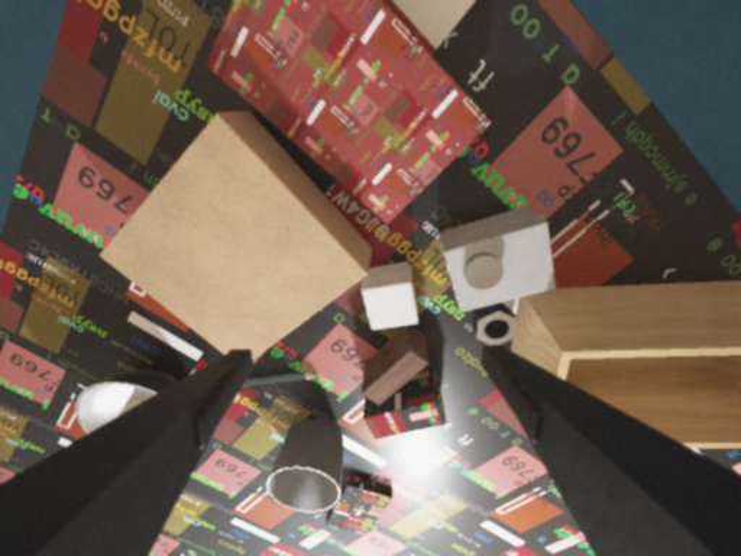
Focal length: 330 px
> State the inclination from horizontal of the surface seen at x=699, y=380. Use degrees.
around 90 deg
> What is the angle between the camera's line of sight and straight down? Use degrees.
around 27 deg
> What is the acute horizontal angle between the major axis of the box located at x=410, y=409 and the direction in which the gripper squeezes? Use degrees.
around 21 deg
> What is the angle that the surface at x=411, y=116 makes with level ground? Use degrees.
around 10 deg
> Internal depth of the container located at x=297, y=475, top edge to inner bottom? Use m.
around 0.053 meters
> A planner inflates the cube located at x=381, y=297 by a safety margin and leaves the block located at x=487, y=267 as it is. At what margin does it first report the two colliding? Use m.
around 0.029 meters
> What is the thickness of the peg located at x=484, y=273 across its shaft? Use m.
around 0.026 meters
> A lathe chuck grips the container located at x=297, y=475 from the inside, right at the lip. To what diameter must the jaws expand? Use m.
around 0.072 meters
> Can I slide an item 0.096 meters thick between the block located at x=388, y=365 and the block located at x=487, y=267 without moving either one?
no
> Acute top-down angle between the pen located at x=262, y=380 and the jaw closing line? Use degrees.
around 11 deg
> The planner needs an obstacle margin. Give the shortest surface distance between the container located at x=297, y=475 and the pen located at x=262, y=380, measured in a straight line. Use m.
around 0.062 meters
